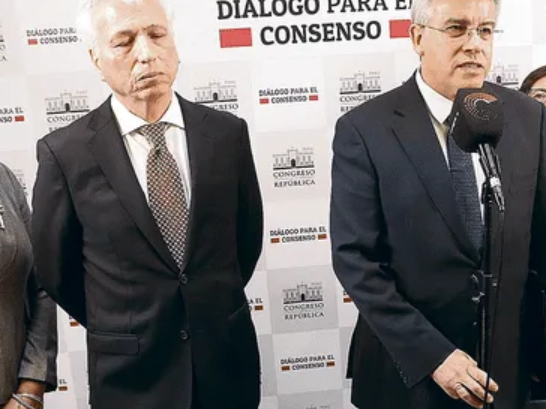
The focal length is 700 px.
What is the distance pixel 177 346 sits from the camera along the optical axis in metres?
1.96

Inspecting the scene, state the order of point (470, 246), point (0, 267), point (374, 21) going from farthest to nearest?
point (374, 21)
point (0, 267)
point (470, 246)

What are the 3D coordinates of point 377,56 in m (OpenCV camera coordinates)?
(0.48, -0.68, 3.20)

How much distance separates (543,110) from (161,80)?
107 centimetres

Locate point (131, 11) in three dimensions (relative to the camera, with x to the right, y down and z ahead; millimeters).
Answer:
(-366, -503, 1873)

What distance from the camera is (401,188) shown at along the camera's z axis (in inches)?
72.6

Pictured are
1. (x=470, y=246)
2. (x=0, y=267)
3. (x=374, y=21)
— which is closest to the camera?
(x=470, y=246)

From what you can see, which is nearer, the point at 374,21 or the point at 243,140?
the point at 243,140

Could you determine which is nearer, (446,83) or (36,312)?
(446,83)

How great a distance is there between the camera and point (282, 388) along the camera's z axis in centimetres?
348

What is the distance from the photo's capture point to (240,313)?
6.74ft

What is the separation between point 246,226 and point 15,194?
750mm

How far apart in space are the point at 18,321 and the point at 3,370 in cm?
15

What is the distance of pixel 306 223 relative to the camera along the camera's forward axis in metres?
3.35

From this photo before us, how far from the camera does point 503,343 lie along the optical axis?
188 cm

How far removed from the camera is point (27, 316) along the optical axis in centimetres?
229

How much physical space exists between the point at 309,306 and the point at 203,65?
1.24m

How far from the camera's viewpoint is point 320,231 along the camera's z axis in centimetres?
335

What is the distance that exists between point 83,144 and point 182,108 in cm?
29

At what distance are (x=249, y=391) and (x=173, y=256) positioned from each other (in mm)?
473

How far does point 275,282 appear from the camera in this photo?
3386 millimetres

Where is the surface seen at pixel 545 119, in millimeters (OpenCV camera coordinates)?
(770, -243, 1936)
